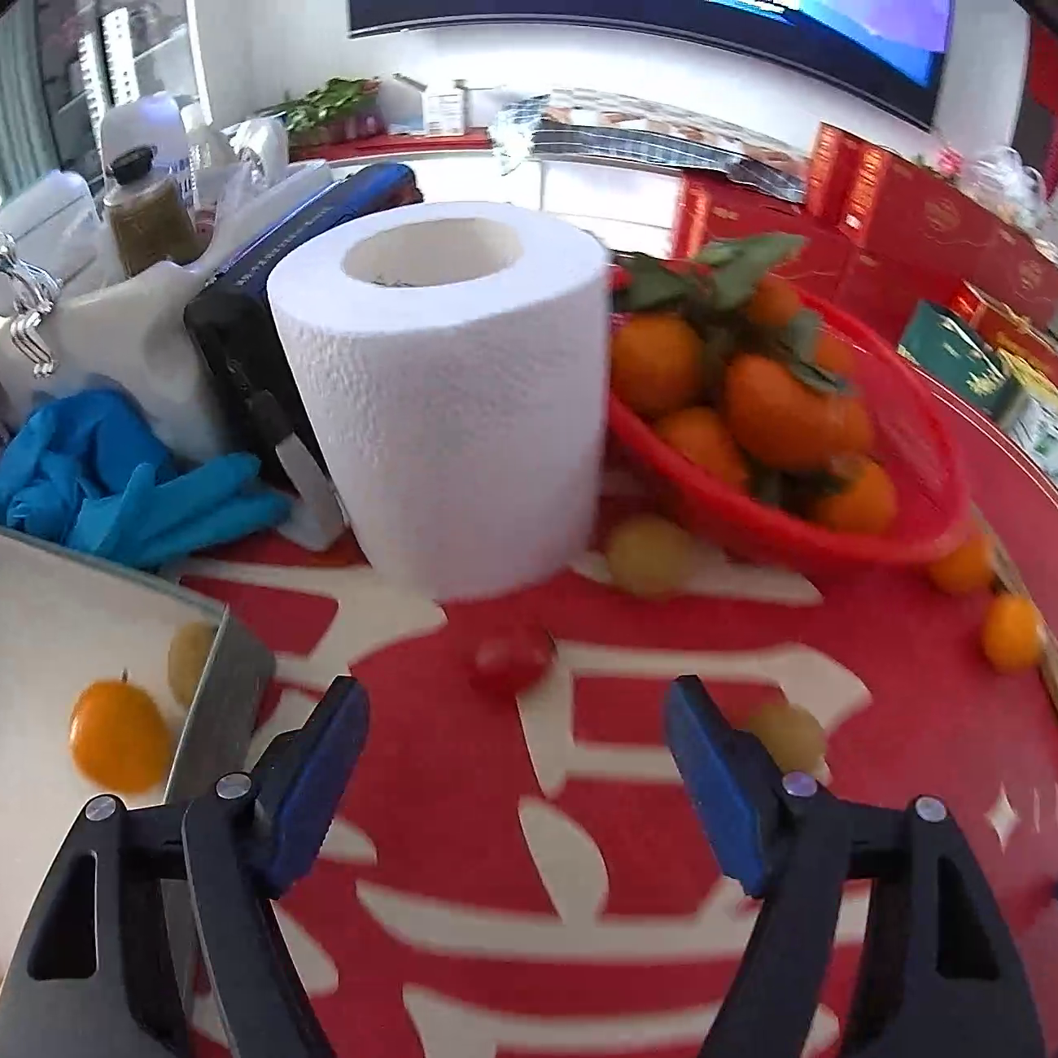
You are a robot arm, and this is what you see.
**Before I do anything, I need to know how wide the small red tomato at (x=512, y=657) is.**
I'd estimate 2.4 cm.

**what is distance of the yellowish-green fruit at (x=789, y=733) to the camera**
Depth: 11.2 cm.

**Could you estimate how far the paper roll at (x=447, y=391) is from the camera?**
9.2 cm or so.

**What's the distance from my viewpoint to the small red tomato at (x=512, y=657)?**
13.0 cm from the camera.

